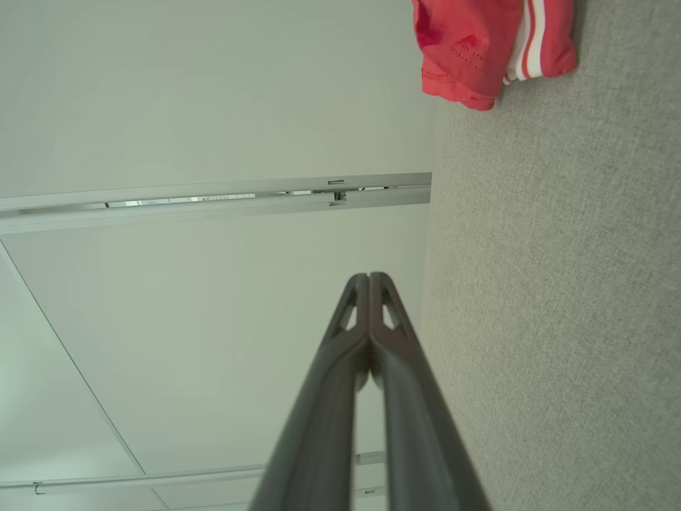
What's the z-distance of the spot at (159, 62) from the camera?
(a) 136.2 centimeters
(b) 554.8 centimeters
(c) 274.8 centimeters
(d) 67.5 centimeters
d
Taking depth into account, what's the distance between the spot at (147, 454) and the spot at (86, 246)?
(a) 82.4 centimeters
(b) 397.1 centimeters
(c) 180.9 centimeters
a
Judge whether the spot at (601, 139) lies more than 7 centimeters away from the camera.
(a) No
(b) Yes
b
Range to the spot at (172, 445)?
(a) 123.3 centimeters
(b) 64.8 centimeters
a
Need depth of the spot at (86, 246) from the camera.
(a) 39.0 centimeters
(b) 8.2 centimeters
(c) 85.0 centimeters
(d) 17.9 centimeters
c
